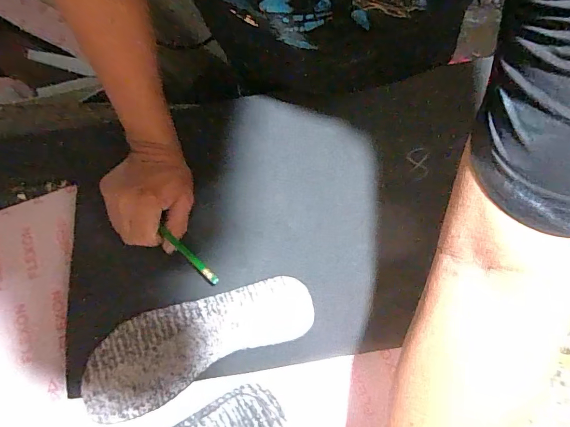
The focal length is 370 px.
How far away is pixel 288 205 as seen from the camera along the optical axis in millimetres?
445

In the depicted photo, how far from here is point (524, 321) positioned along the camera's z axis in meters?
0.192

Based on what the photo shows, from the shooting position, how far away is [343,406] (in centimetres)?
37.8

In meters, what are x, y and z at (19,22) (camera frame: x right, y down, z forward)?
(-0.482, -0.349, 0.744)

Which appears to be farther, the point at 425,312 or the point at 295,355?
the point at 295,355

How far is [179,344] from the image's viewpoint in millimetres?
395

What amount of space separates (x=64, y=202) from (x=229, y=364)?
0.292 m

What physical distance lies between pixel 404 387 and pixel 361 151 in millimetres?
292

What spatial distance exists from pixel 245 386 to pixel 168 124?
0.981ft

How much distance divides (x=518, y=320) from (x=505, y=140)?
0.103 metres

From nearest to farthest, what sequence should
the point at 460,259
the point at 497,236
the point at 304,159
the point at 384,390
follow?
the point at 497,236
the point at 460,259
the point at 384,390
the point at 304,159

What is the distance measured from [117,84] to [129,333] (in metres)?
0.258

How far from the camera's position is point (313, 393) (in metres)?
0.386

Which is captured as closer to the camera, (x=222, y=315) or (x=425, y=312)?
(x=425, y=312)

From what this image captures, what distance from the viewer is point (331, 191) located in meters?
0.443

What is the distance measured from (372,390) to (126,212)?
322mm

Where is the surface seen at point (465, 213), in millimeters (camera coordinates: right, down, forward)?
(106, 0, 205)

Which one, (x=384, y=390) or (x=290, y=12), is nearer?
(x=290, y=12)

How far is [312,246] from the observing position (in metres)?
0.422

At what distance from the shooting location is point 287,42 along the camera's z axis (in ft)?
1.068

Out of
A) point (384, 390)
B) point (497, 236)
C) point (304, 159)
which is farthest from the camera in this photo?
point (304, 159)

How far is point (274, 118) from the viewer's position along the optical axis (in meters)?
0.483

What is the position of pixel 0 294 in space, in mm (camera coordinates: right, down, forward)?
(-324, 94, 456)
